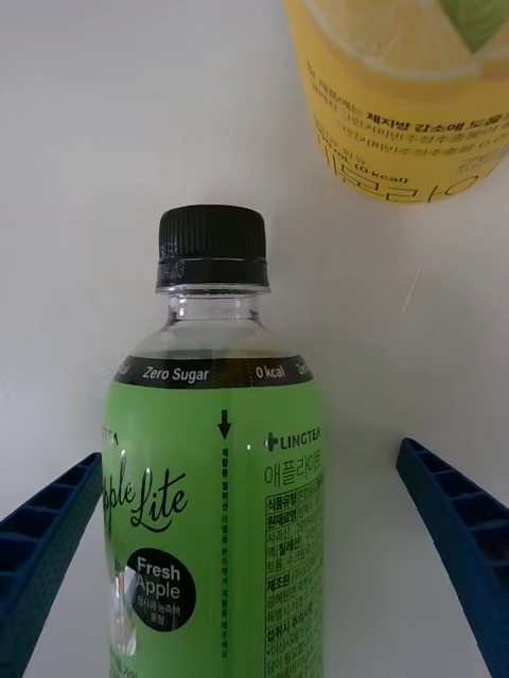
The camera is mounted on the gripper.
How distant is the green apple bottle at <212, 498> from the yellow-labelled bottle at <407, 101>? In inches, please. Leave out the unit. 3.4
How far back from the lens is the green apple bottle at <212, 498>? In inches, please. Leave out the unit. 3.6
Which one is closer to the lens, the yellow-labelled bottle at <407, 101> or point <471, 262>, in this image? yellow-labelled bottle at <407, 101>
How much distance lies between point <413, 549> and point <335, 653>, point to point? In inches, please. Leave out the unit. 2.0
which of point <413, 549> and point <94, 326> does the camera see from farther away point <94, 326>
